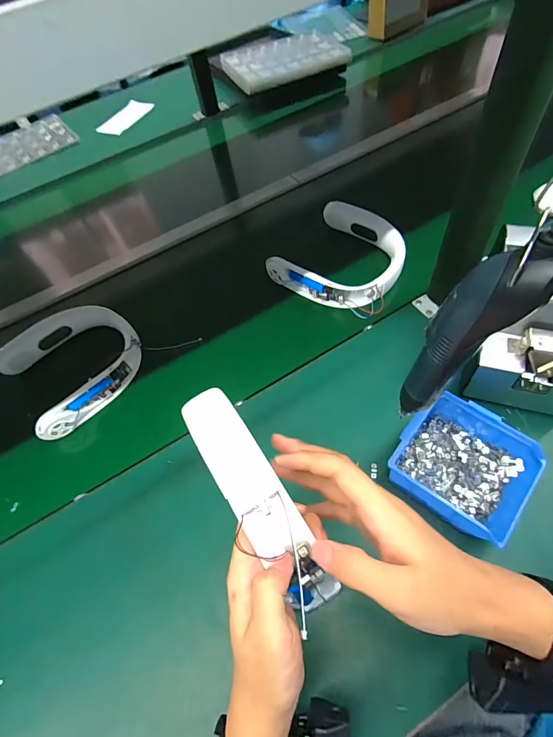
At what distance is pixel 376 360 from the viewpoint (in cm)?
53.3

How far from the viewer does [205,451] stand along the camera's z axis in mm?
301

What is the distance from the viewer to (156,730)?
0.37m

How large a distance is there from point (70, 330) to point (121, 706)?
0.55m

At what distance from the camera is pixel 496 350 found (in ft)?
1.53

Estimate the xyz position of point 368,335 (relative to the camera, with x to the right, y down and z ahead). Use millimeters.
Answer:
(140, -51, 567)

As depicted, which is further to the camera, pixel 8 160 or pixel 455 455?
pixel 8 160

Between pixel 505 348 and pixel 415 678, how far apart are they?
372 mm

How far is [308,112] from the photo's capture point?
1.17 meters

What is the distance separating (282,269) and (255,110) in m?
0.91

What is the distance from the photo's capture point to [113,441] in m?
0.62

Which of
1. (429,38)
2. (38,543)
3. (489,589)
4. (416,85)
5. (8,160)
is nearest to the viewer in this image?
(489,589)

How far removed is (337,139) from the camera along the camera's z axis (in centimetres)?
189.7

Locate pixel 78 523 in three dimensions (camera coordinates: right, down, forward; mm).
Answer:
(-258, 203, 486)

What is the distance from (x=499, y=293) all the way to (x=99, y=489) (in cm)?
51.6

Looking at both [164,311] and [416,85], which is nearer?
[164,311]

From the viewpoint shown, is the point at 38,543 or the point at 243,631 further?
the point at 38,543

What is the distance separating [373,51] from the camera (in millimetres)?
1345

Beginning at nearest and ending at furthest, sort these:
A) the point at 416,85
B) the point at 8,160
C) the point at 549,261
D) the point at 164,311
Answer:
the point at 549,261 → the point at 164,311 → the point at 8,160 → the point at 416,85

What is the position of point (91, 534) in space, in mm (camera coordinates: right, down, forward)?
(-238, 215, 480)

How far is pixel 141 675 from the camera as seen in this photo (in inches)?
15.90

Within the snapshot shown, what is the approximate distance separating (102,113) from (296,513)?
142.2 cm

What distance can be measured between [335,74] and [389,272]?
3.168ft
